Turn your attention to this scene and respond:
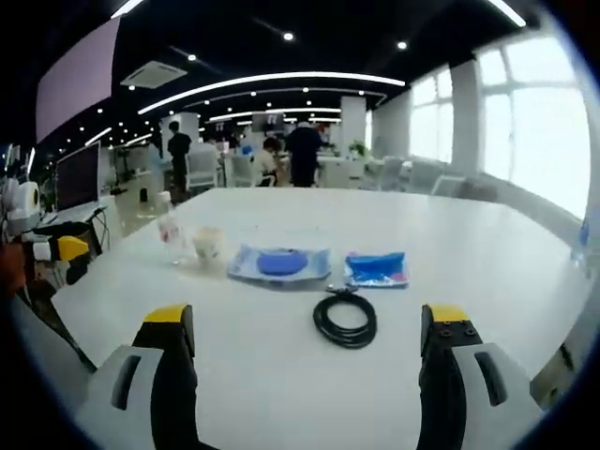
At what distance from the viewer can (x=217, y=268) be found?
0.413 m

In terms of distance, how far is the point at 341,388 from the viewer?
0.174 meters

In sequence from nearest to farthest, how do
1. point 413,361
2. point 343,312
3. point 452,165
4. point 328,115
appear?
1. point 413,361
2. point 343,312
3. point 452,165
4. point 328,115

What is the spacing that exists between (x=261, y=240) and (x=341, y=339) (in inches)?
14.47

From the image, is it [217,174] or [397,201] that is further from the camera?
[217,174]

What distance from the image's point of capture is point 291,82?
13.796 ft

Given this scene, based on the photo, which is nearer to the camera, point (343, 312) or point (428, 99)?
point (343, 312)

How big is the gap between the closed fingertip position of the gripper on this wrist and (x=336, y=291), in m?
0.221

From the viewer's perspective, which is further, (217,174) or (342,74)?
(342,74)

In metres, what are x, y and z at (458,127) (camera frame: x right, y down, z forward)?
(2.278, -1.369, 2.025)

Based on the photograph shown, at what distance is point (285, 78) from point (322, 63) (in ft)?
3.869

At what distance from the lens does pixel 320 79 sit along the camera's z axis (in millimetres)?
4043

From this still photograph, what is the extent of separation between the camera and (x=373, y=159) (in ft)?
10.371

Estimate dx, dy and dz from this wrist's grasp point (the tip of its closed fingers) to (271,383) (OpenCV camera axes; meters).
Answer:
(-0.052, 0.145, 0.053)

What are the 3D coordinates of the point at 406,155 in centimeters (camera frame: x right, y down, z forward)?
(230.0, -148.0, 389.0)

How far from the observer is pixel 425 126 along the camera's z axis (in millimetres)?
3002

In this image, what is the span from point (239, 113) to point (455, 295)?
611.6 cm

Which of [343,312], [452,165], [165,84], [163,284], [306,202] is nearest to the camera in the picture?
[343,312]

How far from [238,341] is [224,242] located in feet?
1.101

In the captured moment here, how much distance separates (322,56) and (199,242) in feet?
13.473

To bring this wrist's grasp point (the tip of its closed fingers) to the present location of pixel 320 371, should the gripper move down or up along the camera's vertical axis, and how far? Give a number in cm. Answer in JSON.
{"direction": "down", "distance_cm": 13.8}

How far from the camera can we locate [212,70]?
111.77 inches

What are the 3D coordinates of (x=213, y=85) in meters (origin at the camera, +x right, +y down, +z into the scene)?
(-2.010, -2.989, 3.314)

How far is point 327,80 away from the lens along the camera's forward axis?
13.404 feet

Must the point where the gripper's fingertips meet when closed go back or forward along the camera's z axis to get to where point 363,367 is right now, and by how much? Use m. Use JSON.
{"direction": "forward", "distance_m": 0.074}

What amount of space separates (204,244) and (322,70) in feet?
14.355

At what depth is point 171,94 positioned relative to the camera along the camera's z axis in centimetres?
316.4
